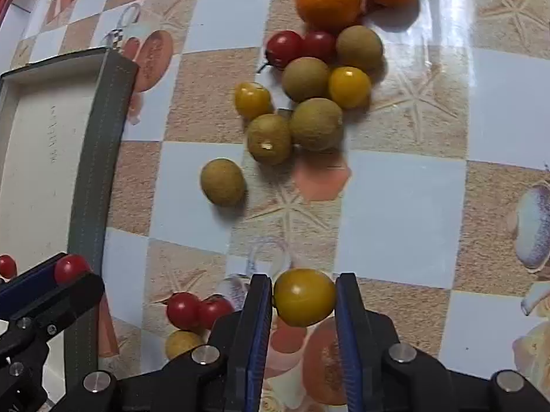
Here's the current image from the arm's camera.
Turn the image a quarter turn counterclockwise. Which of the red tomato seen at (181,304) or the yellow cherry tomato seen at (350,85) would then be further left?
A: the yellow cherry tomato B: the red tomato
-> A
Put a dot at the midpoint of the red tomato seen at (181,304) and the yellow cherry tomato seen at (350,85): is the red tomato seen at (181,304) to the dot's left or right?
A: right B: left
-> B
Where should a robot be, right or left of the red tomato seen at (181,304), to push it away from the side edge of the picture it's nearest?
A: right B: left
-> B
